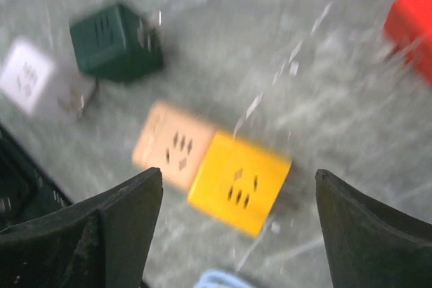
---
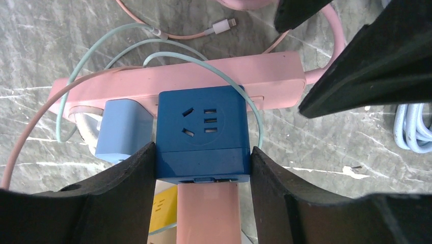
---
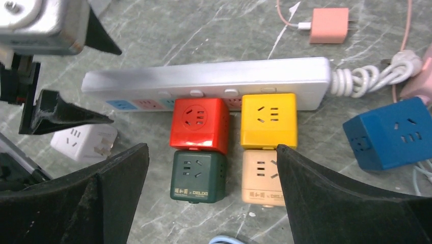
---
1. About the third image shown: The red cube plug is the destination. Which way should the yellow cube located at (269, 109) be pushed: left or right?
left
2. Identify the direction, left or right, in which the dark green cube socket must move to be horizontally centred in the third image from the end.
right
